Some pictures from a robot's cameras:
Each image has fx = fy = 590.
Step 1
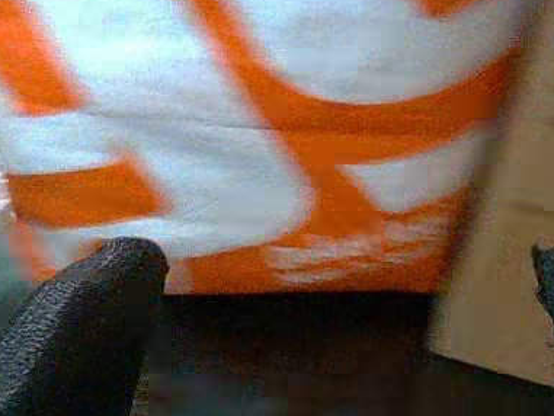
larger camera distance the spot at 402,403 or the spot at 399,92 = the spot at 402,403
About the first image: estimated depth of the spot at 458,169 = 31 cm
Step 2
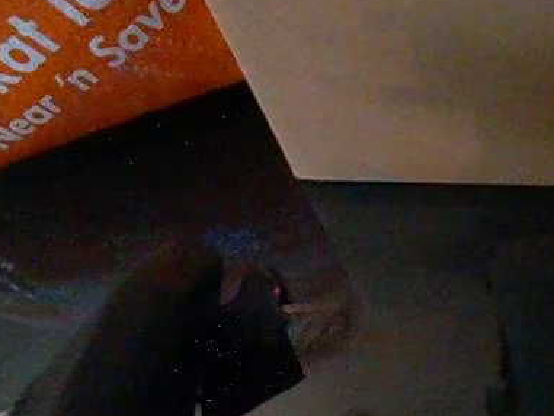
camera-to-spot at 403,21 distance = 12 cm
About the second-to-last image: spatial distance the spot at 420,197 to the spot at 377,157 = 4 cm
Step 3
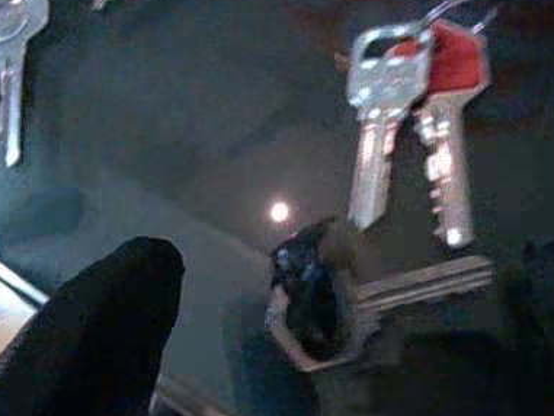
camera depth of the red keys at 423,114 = 13 cm
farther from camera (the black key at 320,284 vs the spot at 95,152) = the spot at 95,152
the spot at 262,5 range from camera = 15 cm
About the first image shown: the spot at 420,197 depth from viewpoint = 31 cm
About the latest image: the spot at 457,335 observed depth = 12 cm
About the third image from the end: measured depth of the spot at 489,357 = 34 cm
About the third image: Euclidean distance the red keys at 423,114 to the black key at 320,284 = 5 cm
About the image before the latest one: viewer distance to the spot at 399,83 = 14 cm
